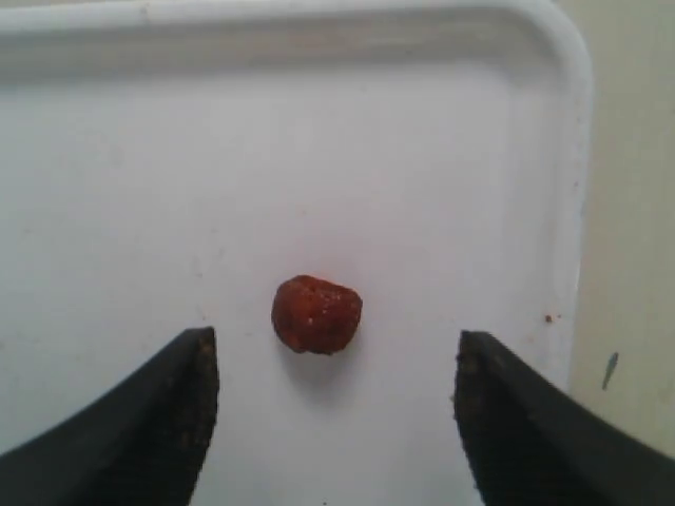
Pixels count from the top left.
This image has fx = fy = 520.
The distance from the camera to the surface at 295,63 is 0.14 meters.
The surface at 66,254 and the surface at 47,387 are 0.05 meters apart.
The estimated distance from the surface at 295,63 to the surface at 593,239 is 0.10 meters.
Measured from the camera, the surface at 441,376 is 0.17 meters away.
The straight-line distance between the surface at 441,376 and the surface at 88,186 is 0.12 meters.
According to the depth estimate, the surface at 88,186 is 0.15 meters from the camera.
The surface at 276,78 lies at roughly 0.14 meters from the camera.
